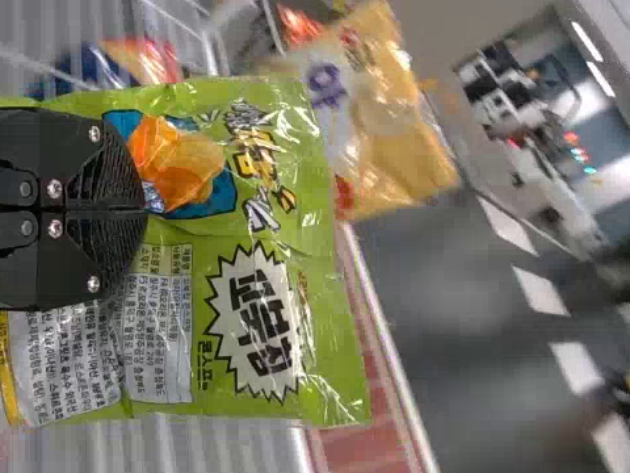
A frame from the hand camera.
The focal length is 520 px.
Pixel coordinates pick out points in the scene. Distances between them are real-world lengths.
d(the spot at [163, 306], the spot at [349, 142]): 24.9 cm
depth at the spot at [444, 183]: 35.3 cm
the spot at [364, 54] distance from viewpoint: 39.5 cm
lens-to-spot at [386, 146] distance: 37.1 cm
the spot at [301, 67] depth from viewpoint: 40.9 cm
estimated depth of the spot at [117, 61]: 52.3 cm
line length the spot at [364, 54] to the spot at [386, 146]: 8.1 cm
